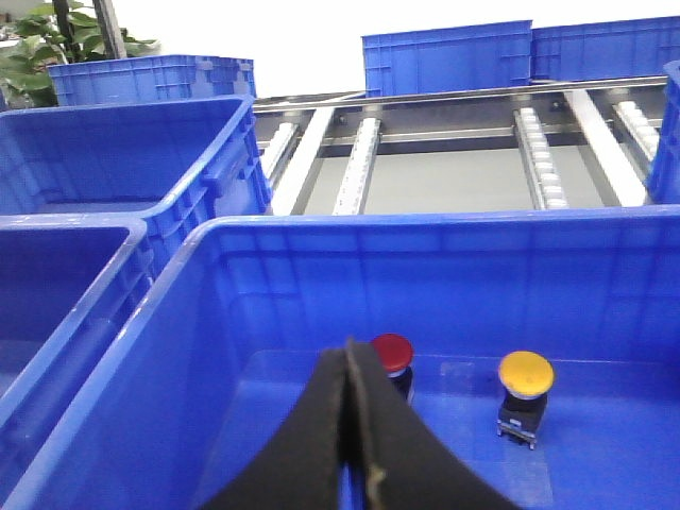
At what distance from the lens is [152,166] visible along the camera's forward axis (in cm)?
83.1

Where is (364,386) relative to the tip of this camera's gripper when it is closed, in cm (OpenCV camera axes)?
(0.2, -0.6, -2.3)

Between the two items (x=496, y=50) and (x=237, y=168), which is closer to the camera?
(x=237, y=168)

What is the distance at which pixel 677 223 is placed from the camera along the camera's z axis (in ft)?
1.290

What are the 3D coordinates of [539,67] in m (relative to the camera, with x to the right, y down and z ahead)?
(0.636, -0.551, 1.656)

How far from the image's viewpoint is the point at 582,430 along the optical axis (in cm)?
43.6

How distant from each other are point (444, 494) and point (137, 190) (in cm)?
87.7

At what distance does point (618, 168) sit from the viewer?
0.742 meters

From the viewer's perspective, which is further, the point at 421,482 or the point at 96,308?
the point at 96,308

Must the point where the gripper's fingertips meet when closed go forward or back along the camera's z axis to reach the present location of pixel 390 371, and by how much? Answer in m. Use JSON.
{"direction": "forward", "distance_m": 0.303}

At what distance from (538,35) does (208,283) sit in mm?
1533

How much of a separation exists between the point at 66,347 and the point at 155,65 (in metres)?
1.343

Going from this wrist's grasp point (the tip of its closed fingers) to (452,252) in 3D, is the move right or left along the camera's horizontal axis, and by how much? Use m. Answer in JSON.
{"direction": "right", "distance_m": 0.093}

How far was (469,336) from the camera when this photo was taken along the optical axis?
49.0cm

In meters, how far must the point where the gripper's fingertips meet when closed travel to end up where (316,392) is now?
0.027

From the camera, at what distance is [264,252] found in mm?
471

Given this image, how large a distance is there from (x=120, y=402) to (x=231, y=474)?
0.147 m

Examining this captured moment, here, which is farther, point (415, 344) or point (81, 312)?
point (415, 344)

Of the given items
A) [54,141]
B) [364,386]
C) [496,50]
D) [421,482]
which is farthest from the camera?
[496,50]

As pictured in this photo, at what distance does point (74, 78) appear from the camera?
158.5 cm

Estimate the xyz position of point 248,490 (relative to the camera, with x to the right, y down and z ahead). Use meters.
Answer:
(-0.011, 0.031, 0.065)

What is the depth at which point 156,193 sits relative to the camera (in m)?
0.859

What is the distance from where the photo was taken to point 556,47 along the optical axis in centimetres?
162.9

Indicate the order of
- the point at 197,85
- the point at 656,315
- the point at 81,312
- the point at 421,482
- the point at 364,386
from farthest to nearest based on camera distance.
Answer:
the point at 197,85, the point at 656,315, the point at 81,312, the point at 364,386, the point at 421,482

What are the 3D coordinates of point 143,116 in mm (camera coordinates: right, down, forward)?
(-286, -188, 782)

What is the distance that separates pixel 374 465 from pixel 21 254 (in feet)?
1.809

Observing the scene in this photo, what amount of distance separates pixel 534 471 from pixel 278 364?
0.819 feet
